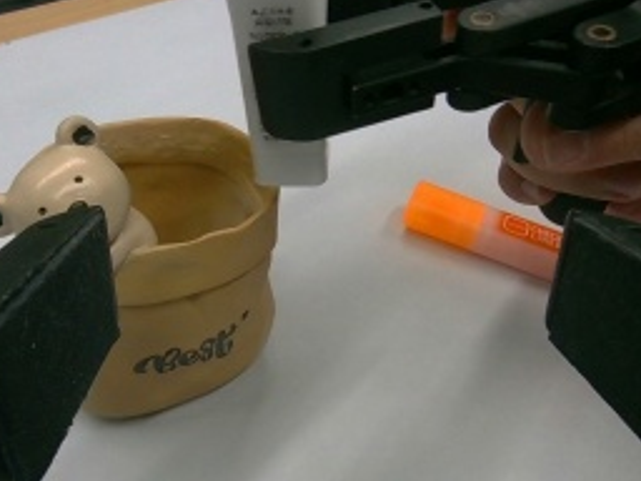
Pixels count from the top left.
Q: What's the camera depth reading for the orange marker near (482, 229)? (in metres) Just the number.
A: 0.264
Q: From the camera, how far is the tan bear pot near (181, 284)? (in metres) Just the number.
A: 0.150
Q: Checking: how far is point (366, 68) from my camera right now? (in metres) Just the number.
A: 0.114
